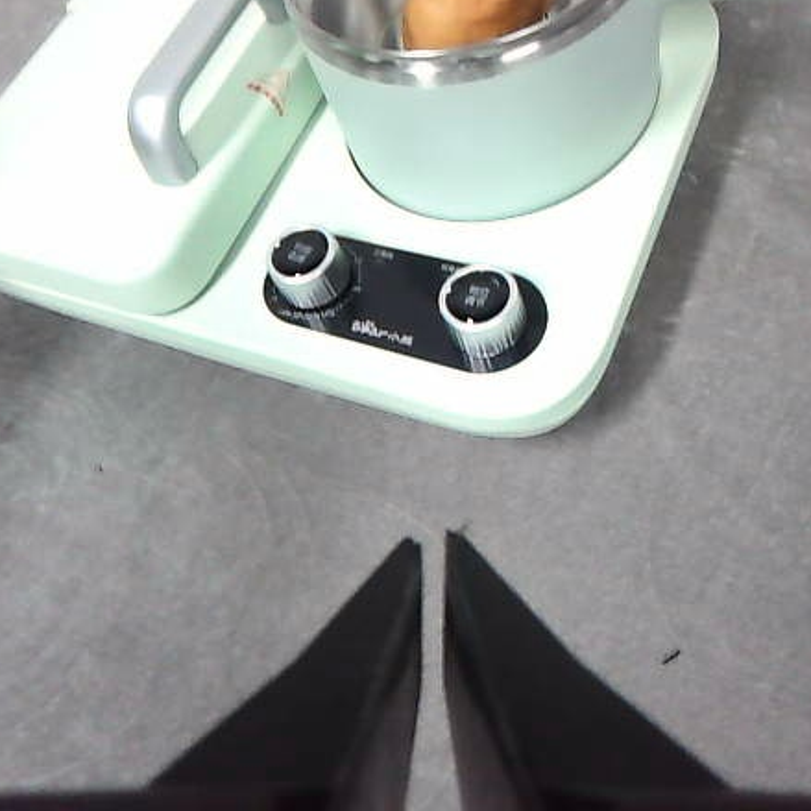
Tell me the distance from the camera to the knob at (309, 261). In mm, please. Format: JSON
Answer:
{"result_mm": 360}
What's the actual width across the knob at (309, 261)? In mm, please. Format: JSON
Answer:
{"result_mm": 33}
